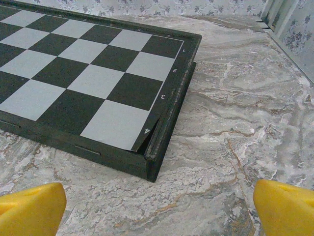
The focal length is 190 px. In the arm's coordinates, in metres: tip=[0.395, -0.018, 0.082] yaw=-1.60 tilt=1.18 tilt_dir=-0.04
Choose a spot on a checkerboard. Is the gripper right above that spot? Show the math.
Checkerboard: at (88, 74)
Spot straight below the gripper: (157, 224)
Gap right in the image ≈ -0.067 m
Gap up in the image ≈ 0.121 m
Image right, in the arm's axes = (cos(yaw), sin(yaw)) = (cos(-1.60), sin(-1.60)) = (-0.029, -1.000)
Image up, in the arm's axes = (-sin(yaw), cos(yaw)) = (1.000, -0.029)
Move = gap right × image right + gap up × image up = -0.067 × (-0.029, -1.000) + 0.121 × (1.000, -0.029) = (0.123, 0.063) m
New position = tip + move = (0.395, -0.018) + (0.123, 0.063) = (0.518, 0.045) m
Length of the move = √(0.123² + 0.063²) = 0.138 m
Lined up (within 0.02 m)? 0.138 ≥ 0.02, so no
